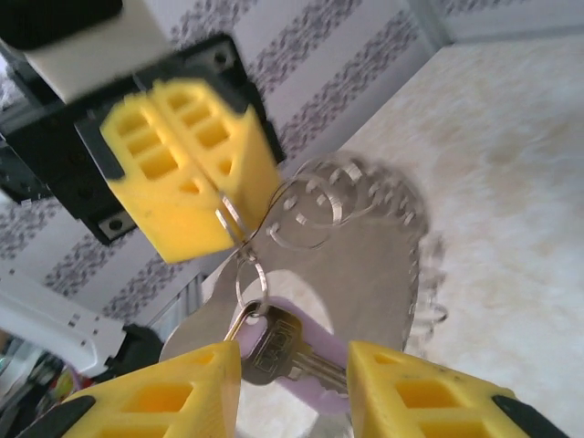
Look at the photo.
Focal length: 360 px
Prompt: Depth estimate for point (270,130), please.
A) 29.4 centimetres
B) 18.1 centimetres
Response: B) 18.1 centimetres

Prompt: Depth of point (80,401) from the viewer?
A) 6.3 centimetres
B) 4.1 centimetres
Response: A) 6.3 centimetres

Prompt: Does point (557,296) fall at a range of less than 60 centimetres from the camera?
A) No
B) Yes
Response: B) Yes

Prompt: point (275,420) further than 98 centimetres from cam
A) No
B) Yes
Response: A) No

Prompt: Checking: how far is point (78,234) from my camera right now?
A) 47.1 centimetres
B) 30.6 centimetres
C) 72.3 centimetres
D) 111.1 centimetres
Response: C) 72.3 centimetres

